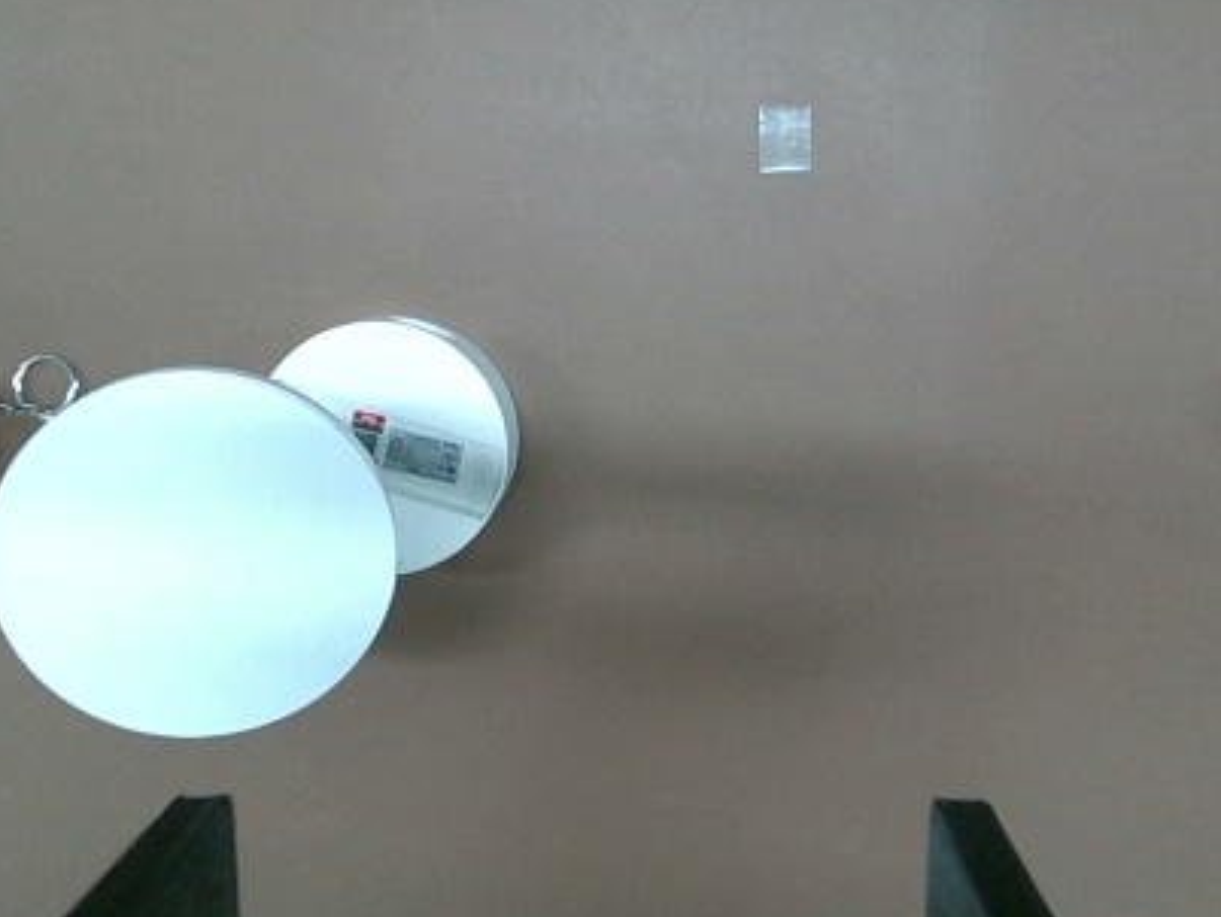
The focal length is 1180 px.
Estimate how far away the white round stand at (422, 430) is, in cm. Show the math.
Actual size ≈ 10.9 cm
Edges: (352, 322), (483, 523)
Size in pixels = sqrt((483 - 352)^2 + (523 - 322)^2) = 240 px
Distance = focal length * actual size / size in pixels = 1180 * 10.9 / 240 = 53.6 cm
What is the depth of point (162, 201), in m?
0.552
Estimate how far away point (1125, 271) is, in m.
0.556
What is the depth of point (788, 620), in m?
0.579
